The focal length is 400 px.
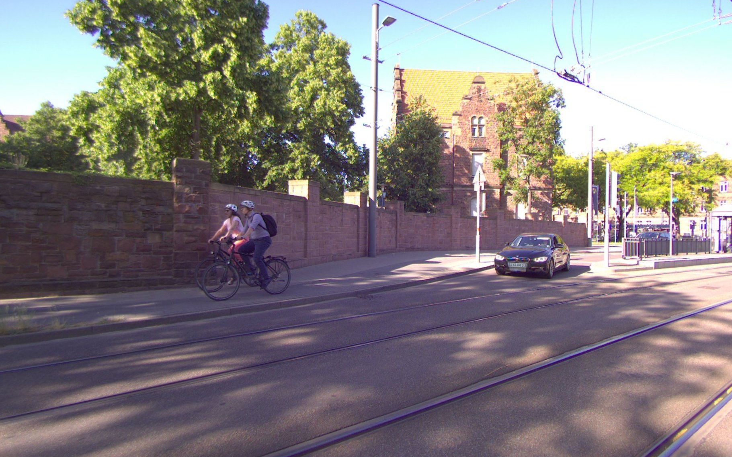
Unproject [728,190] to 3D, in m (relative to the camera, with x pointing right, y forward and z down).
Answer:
(72.96, 77.58, -7.27)

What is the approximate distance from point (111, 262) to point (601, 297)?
10.6 meters

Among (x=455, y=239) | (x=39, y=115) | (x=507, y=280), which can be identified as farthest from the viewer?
(x=39, y=115)

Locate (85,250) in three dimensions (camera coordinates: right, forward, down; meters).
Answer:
(-5.62, 8.09, 0.42)

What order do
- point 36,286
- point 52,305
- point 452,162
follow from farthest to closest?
point 452,162 > point 36,286 > point 52,305

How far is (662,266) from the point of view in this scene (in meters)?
16.1

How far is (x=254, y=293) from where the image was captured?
26.6 ft

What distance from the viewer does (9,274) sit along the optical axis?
24.6ft

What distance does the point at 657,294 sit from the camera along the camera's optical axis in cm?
912

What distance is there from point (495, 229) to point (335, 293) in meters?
20.9

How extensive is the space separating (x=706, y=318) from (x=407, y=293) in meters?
5.51

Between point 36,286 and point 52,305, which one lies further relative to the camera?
point 36,286

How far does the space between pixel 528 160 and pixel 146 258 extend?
35.7m

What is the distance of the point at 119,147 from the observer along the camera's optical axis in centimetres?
1577

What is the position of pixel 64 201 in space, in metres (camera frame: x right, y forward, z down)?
(-5.90, 7.90, -0.50)

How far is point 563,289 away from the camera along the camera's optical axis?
989 centimetres

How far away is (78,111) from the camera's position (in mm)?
16882

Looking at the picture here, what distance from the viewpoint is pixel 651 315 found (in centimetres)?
695

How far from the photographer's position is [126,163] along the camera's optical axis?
16.9m

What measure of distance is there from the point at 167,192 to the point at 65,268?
2.32 meters

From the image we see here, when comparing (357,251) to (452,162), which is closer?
(357,251)

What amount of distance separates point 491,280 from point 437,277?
1577 mm

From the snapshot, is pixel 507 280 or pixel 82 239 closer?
pixel 82 239
